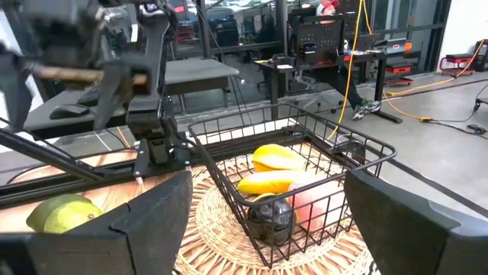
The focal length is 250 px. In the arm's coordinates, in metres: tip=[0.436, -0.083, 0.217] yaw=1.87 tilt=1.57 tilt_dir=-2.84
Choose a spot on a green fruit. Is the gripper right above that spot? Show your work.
Green fruit: pixel (75, 212)
Going straight down, the gripper lands: below the image
Gap right in the image ~ -0.271 m
Gap up in the image ~ 0.190 m
Image right, in the arm's axes = (cos(yaw), sin(yaw)) = (cos(1.87), sin(1.87)) = (-0.295, 0.956)
Image up, in the arm's axes = (-sin(yaw), cos(yaw)) = (-0.956, -0.295)
Move = gap right * image right + gap up * image up = -0.271 * (-0.295, 0.956) + 0.190 * (-0.956, -0.295) = (-0.102, -0.315) m
New position = tip + move = (0.436, -0.083) + (-0.102, -0.315) = (0.334, -0.398) m
Distance to move = sqrt((-0.102)**2 + (-0.315)**2) = 0.331 m
Lined up (within 0.02 m)? 0.331 >= 0.02, so no
